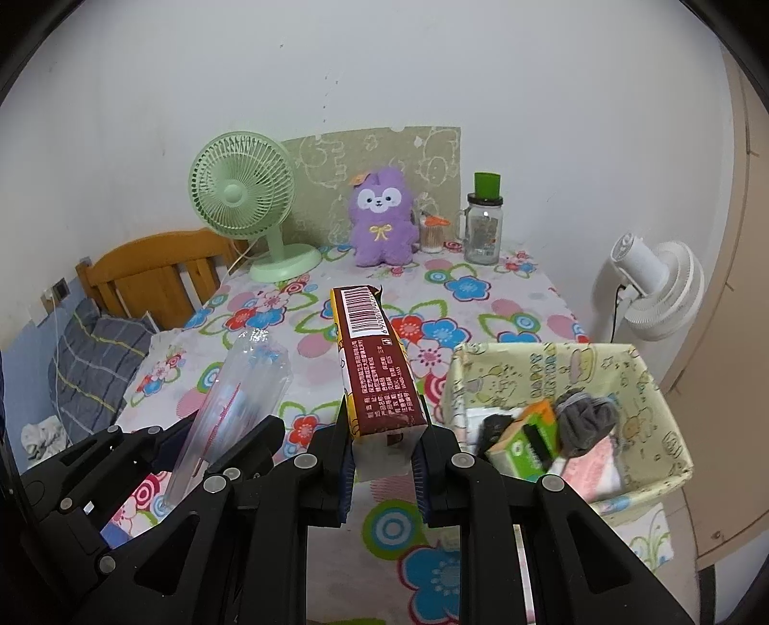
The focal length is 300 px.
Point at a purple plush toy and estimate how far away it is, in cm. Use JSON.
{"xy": [383, 235], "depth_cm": 56.4}
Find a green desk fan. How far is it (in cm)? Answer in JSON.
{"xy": [241, 176], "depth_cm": 41.5}
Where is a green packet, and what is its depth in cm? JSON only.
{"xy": [514, 456], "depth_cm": 18.1}
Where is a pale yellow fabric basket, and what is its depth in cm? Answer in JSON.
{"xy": [487, 374], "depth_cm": 25.3}
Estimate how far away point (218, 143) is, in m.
0.380
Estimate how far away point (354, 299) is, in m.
0.122
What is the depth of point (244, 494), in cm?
6.7
